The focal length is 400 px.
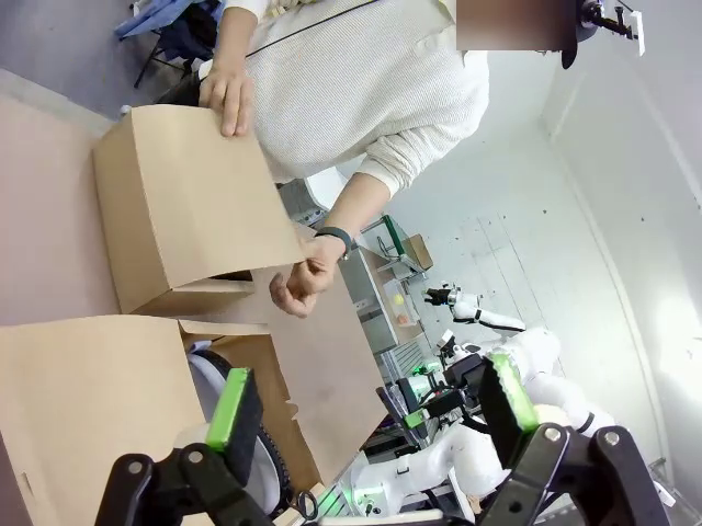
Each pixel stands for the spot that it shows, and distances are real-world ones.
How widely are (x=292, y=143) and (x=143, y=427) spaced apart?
2.090 ft

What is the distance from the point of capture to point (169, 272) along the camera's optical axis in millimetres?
388

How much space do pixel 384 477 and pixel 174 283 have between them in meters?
0.83

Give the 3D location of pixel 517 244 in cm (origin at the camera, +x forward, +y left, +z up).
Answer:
(343.0, -152.5, 22.0)

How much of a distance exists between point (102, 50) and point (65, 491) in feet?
7.66

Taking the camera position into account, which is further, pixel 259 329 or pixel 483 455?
pixel 483 455

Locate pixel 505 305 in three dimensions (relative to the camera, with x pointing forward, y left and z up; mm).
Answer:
(3401, -1393, -328)

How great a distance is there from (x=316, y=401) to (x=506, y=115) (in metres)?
3.38

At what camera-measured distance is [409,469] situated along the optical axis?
0.94 m

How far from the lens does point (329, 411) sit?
747mm

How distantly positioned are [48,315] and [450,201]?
11.946 ft

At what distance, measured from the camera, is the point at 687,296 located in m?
2.17

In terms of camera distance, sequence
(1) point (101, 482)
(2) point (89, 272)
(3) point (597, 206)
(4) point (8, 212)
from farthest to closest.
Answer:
1. (3) point (597, 206)
2. (2) point (89, 272)
3. (4) point (8, 212)
4. (1) point (101, 482)

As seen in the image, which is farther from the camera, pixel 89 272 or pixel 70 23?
pixel 70 23

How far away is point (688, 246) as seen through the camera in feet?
6.67

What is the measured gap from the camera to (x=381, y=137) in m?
0.78

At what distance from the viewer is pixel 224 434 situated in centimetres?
9.7

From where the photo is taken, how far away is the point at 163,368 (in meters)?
0.33

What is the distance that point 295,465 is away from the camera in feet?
1.68

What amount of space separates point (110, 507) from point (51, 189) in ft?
1.43

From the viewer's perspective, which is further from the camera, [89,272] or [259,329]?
[259,329]

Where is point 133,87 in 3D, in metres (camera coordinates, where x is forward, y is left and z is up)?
(1.845, 1.225, 1.025)

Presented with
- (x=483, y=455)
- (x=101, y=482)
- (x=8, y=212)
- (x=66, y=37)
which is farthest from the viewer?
(x=66, y=37)
